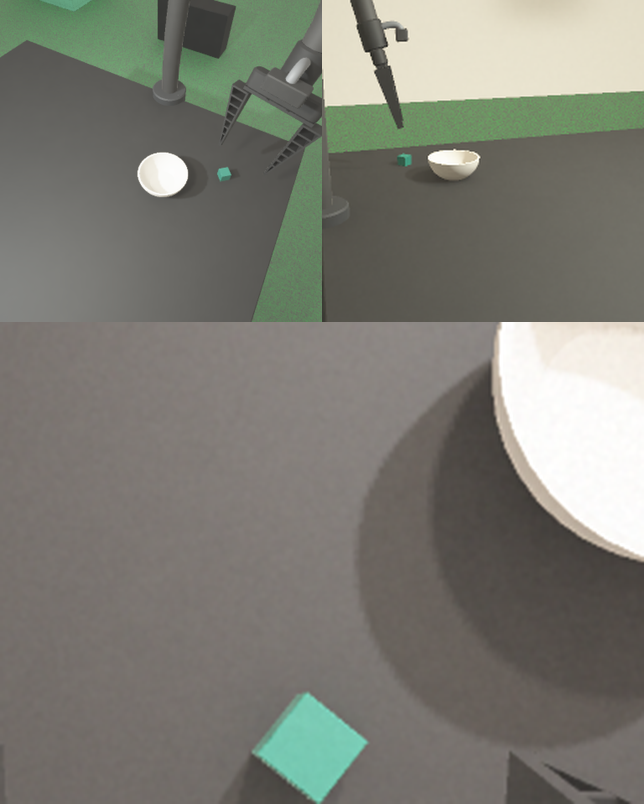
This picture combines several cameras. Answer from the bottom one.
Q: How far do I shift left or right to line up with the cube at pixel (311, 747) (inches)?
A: Right 0.5 inches
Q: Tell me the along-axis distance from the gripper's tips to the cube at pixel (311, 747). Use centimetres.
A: 6.2 centimetres
